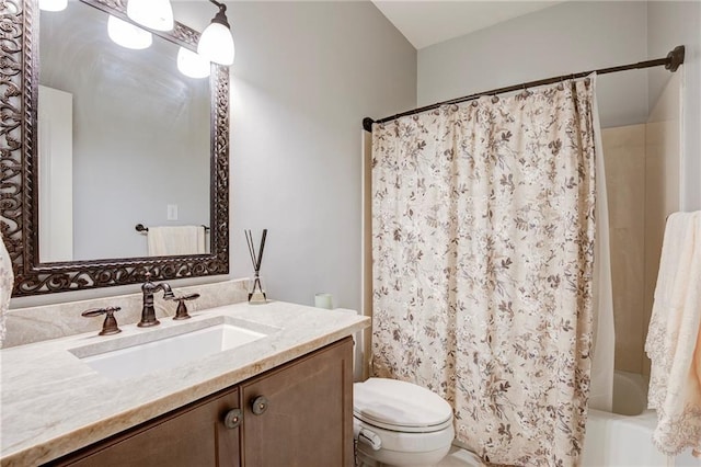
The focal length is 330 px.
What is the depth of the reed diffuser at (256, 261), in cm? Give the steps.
Edge pixels: (250, 229), (250, 303)
Physical size ≈ 31.0 cm
Size in the image = 303 - 229 = 74 px
Depth = focal length × physical size / size in the image = 330 × 31.0 / 74 = 138.2 cm
